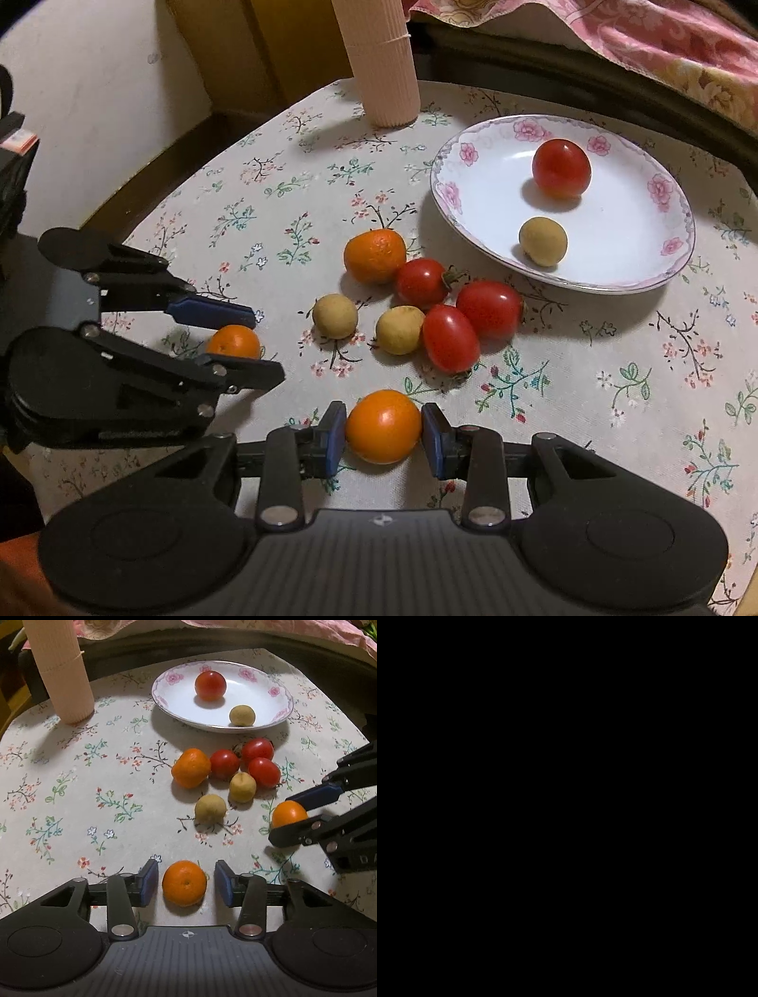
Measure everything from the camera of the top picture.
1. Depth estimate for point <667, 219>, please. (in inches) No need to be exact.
7 in
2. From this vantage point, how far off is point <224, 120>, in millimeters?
861 mm
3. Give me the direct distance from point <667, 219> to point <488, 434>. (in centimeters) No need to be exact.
21 cm
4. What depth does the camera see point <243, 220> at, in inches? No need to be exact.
11 in
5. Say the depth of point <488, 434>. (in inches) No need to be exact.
4 in
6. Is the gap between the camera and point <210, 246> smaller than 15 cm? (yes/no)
no
